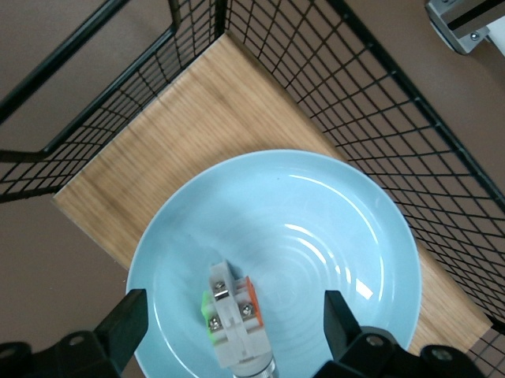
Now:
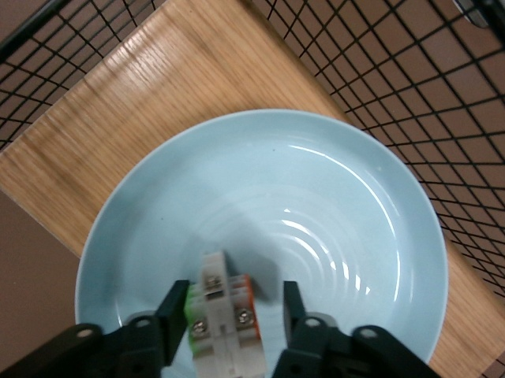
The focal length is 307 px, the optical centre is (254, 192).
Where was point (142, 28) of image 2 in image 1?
[173, 85]
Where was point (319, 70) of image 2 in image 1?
[314, 114]
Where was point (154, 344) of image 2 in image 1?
on the gripper
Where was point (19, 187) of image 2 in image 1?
[78, 212]
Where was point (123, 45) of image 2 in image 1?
[158, 99]
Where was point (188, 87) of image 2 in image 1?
[210, 130]
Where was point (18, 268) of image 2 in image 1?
[55, 274]
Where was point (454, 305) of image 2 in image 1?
[430, 303]
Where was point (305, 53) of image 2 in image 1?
[302, 101]
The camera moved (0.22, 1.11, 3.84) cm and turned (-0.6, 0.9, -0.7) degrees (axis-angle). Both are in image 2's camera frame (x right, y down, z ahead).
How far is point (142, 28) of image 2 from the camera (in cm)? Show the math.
Match in image 1: (173, 85)
Lens distortion: small
With the camera's turn undone = (173, 85) rotated by (0.6, -0.9, 0.7) degrees = (169, 80)
Disparity in y = 80 - 28 = 52 px
Pixels from centre = 80 - 192 = -112 px
Depth = (focal length * move down - pixels from centre * move ahead) / disparity = (307 * 1.11 - (-112) * 3.84) / 52 = (340.77 - (-430.08)) / 52 = 770.85 / 52 = 14.8 cm
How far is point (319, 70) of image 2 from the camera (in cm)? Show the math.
Match in image 1: (314, 114)
Lens distortion: small
With the camera's turn undone = (314, 114) rotated by (0.6, -0.9, 0.7) degrees = (310, 112)
Disparity in y = 112 - 70 = 42 px
Pixels from centre = 112 - 192 = -80 px
Depth = (focal length * move down - pixels from centre * move ahead) / disparity = (307 * 1.11 - (-80) * 3.84) / 42 = (340.77 - (-307.2)) / 42 = 647.97 / 42 = 15.4 cm
